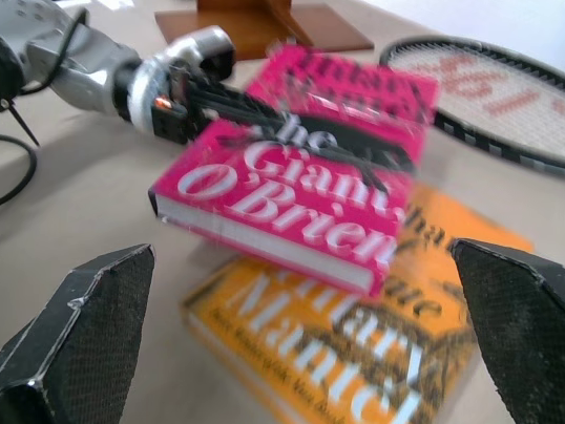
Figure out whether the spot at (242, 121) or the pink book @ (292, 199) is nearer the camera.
The pink book @ (292, 199)
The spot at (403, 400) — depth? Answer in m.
0.221 m
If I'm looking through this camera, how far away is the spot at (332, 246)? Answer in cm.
22.5 cm
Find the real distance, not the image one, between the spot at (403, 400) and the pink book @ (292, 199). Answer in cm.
12.5 cm
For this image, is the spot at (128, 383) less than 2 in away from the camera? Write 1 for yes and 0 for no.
0
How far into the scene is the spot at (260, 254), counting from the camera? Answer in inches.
9.4 in
